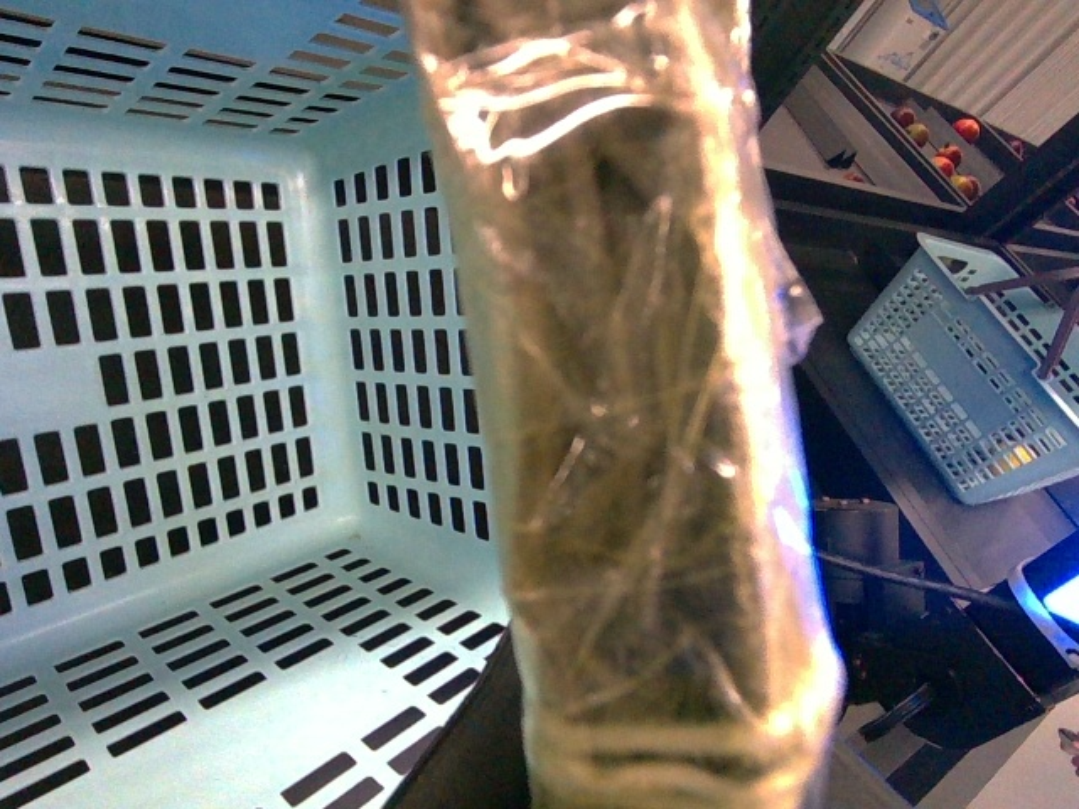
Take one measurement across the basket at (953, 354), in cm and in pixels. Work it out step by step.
True size ≈ 35.0 cm
Opposite edges: (908, 263), (1061, 479)
Size in pixels = √((1061 - 908)² + (479 - 263)²) = 265 px
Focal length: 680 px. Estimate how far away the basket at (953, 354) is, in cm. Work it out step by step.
Depth = focal length × true size / size in pixels = 680 × 35.0 / 265 = 89.8 cm
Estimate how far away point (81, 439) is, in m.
0.282
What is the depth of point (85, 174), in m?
0.267
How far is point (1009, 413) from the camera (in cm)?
90.5
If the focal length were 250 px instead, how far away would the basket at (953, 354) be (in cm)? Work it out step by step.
Depth = focal length × true size / size in pixels = 250 × 35.0 / 265 = 33.0 cm
